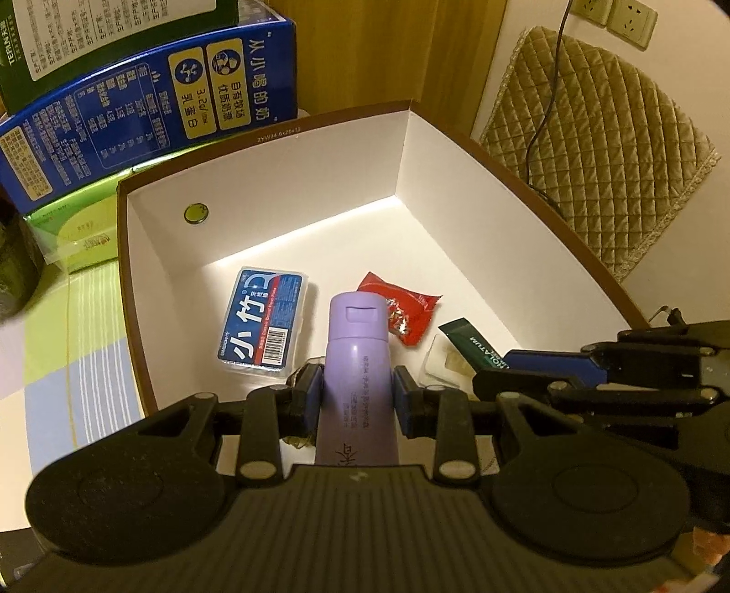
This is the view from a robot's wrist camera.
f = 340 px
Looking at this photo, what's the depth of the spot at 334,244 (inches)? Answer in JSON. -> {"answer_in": 12.3}
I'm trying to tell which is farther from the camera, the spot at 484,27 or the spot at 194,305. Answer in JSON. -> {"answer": "spot at 484,27"}
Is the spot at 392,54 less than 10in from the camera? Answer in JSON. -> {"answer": false}
